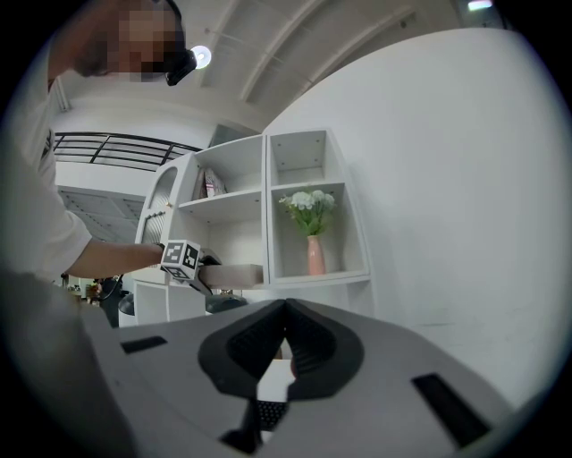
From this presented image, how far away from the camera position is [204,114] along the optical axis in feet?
8.221

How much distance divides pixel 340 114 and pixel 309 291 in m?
1.123

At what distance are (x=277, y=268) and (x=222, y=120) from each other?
4168 mm

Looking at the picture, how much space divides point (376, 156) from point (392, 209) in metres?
0.270

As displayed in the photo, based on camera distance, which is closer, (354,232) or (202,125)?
(354,232)

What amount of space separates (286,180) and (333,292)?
62.9cm

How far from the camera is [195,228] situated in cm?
58.0

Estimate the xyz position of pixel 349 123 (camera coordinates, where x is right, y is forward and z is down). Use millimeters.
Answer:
(380, 667, -650)

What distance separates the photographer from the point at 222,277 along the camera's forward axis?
360mm

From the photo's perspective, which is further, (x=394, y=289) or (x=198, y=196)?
(x=198, y=196)

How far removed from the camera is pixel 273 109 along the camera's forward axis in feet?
11.796

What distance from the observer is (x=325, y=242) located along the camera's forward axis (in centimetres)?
57.8

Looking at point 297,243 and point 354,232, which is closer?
point 354,232

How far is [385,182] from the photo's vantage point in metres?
0.470

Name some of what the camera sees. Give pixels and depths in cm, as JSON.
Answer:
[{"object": "box", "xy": [234, 275], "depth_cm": 36.1}]

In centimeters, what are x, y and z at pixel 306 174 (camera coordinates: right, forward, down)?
(10.6, 73.2, -30.8)

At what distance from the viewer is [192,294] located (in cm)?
49.3

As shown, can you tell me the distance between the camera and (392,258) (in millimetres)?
416
